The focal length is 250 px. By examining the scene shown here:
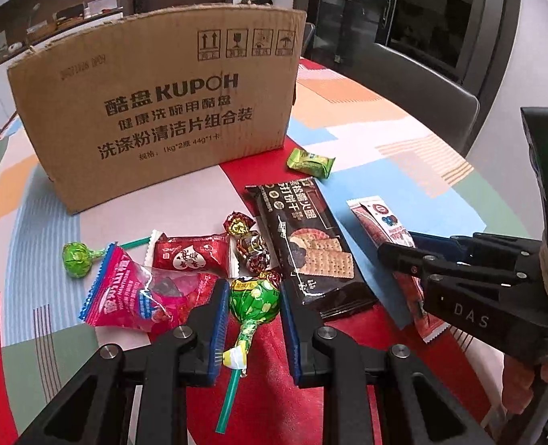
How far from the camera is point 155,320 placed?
0.111m

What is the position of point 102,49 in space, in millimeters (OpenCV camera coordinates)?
(-101, -107, 94)

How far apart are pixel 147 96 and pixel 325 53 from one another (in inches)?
73.59

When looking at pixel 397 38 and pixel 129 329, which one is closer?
pixel 129 329

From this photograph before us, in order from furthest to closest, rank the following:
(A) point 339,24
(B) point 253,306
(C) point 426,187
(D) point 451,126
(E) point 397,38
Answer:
(E) point 397,38
(A) point 339,24
(D) point 451,126
(C) point 426,187
(B) point 253,306

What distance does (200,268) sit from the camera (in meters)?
0.147

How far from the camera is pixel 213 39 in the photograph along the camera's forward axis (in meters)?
0.131

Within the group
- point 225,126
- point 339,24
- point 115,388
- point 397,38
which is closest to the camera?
point 115,388

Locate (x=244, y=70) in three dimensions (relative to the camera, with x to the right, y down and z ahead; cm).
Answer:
(-2.0, -11.7, 16.2)

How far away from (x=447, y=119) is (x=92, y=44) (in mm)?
610

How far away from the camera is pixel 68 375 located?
92mm

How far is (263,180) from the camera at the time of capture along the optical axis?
221 mm

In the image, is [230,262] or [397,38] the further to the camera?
[397,38]

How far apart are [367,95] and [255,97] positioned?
0.354m

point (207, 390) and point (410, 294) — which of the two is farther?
point (410, 294)

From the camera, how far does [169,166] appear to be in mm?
196

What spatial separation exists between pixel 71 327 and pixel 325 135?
32.2cm

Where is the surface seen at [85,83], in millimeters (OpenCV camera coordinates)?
(-117, -90, 103)

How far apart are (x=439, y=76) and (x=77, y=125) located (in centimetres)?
67.3

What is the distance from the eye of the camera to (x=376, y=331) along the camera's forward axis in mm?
143

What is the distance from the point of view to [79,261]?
0.418 ft

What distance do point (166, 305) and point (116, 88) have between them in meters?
0.141

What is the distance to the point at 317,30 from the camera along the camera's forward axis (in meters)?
1.438
